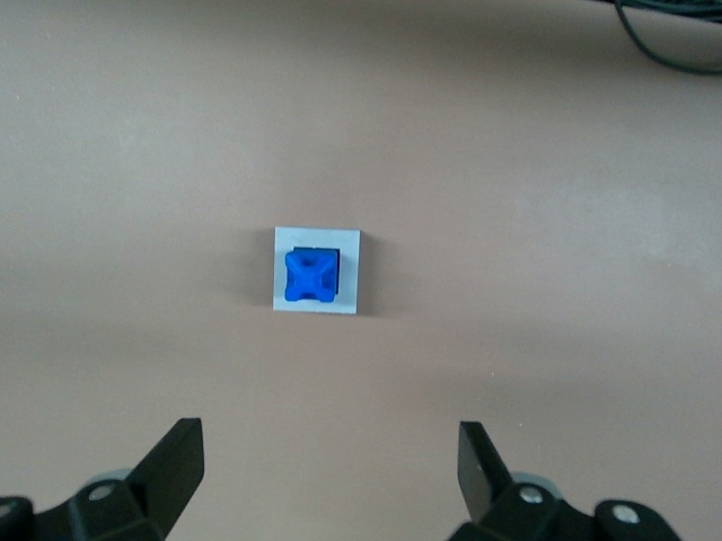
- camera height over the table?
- The camera is at 54.5 cm.
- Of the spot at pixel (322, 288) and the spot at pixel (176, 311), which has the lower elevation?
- The spot at pixel (176, 311) is lower.
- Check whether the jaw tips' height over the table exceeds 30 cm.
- Yes.
